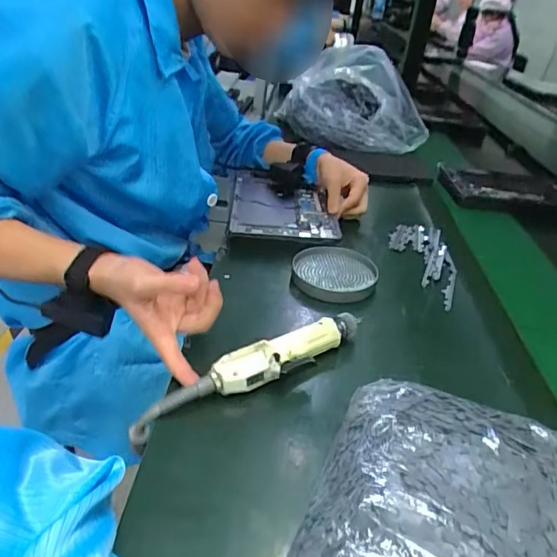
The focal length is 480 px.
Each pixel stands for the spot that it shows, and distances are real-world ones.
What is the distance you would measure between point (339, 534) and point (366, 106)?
3.495ft

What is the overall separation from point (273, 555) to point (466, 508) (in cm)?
14.1

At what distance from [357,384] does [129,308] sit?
0.243 m

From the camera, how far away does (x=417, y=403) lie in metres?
0.446

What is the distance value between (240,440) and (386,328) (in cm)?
23.6

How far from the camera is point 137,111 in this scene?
23.07 inches

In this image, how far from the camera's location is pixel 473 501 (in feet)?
1.152

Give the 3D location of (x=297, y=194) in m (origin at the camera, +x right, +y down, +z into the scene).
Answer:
(0.032, -0.146, 0.837)

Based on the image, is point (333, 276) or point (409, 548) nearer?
point (409, 548)

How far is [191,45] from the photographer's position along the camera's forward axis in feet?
2.205

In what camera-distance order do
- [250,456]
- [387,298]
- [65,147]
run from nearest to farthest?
[250,456]
[65,147]
[387,298]

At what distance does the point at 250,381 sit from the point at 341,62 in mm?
965

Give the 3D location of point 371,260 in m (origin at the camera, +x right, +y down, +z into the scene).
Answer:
(0.133, -0.026, 0.685)

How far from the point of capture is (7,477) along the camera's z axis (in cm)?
26.3

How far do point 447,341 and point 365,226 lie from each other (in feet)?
1.017

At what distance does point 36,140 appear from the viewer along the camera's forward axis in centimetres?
51.6

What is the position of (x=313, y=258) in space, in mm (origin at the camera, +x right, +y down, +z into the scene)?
(50, -28, 680)

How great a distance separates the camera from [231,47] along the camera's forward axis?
0.808 meters

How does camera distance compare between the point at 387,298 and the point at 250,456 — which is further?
the point at 387,298

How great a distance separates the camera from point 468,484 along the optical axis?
365 mm

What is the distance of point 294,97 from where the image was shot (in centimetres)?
110.8

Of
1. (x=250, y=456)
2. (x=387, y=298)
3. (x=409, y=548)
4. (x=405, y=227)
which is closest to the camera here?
(x=409, y=548)
